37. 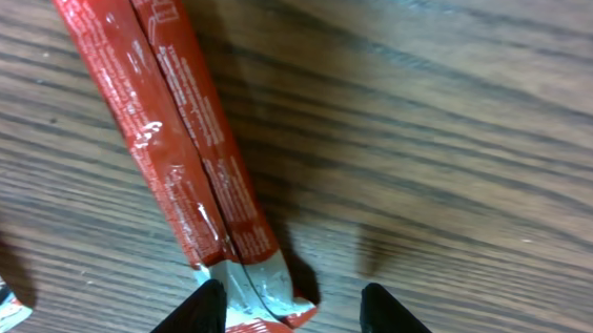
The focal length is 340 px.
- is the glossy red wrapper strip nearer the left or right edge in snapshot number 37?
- left
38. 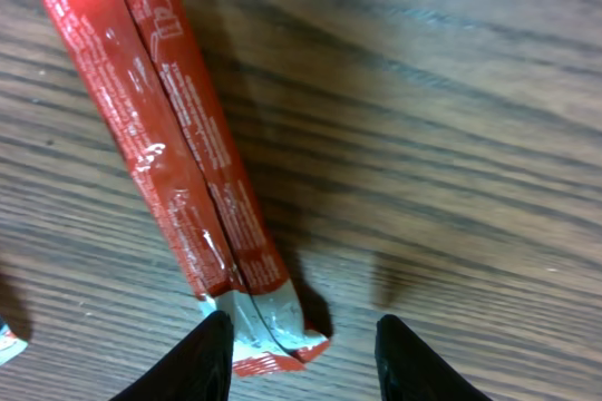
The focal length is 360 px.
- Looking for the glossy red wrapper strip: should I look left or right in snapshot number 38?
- left
